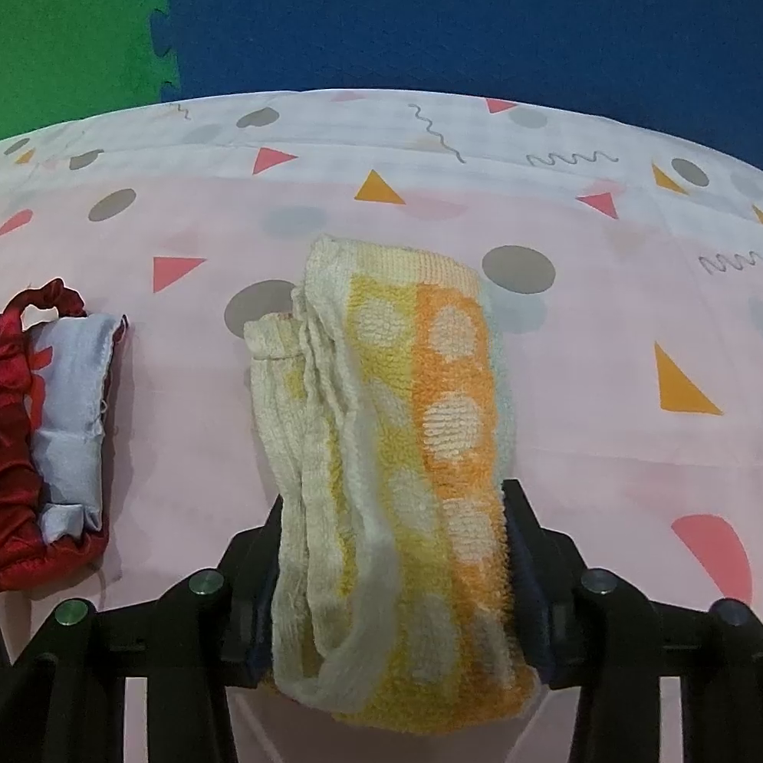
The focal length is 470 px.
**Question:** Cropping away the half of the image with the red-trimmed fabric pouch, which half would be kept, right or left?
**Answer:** right

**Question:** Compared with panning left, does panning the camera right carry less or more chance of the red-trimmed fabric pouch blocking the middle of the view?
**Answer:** less

